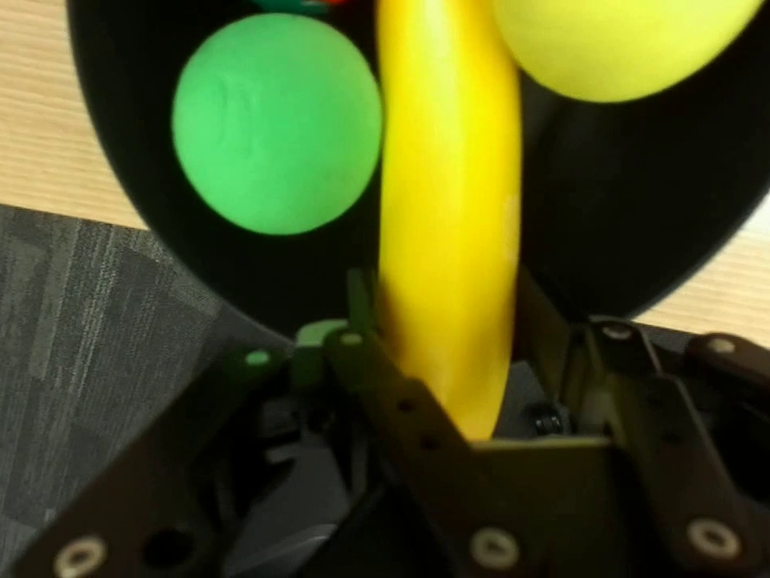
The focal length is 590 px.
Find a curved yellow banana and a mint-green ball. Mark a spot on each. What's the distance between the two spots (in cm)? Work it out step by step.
Curved yellow banana: at (451, 155), depth ~ 14.3 cm
Mint-green ball: at (277, 107), depth ~ 13.8 cm
Difference across the image ~ 4.3 cm
Depth difference = 14.3 - 13.8 = 0.5 cm
Straight-line distance = sqrt(difference across the image**2 + depth difference**2) = sqrt(4.3**2 + 0.5**2) = 4.3 cm
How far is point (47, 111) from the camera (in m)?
0.230
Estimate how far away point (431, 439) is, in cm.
9.1
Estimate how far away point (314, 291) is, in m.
0.185
